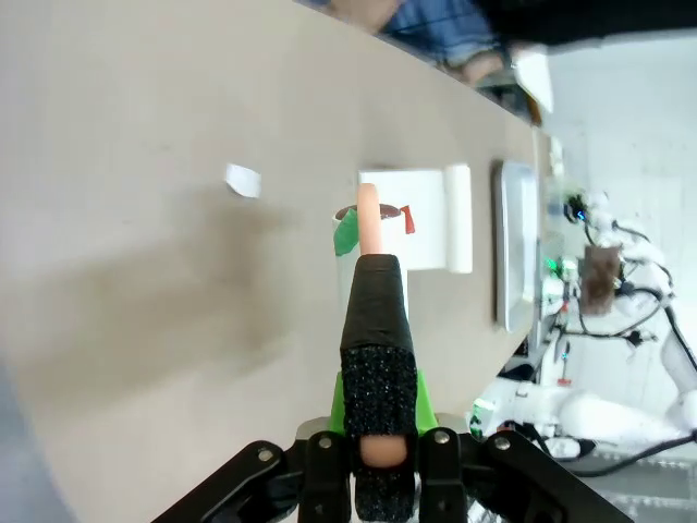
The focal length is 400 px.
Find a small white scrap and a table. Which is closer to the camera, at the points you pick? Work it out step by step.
Small white scrap: pixel (242, 180), depth ≈ 28.5 cm
Table: pixel (143, 251), depth ≈ 22.7 cm
Depths: 22.7 < 28.5
Answer: table
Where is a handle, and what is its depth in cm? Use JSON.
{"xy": [369, 213], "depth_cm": 19.1}
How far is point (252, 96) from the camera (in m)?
0.283
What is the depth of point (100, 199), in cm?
20.2
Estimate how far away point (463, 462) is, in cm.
9.2
